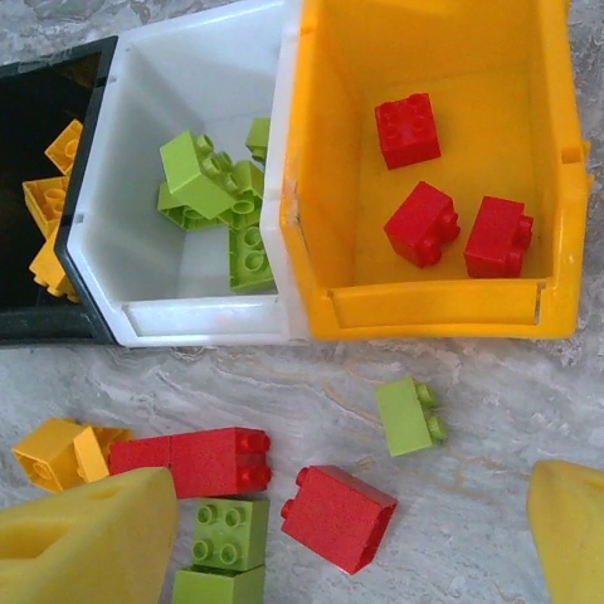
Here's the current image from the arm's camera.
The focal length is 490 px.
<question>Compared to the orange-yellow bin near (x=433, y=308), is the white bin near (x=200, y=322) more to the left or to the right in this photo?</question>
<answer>Left.</answer>
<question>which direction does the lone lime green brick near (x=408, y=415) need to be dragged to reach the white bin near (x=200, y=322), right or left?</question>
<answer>Left.</answer>
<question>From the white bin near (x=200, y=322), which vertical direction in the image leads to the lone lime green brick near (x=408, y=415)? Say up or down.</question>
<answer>Down.</answer>
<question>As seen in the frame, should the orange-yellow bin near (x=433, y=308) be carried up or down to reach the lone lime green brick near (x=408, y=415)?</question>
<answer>Down.</answer>
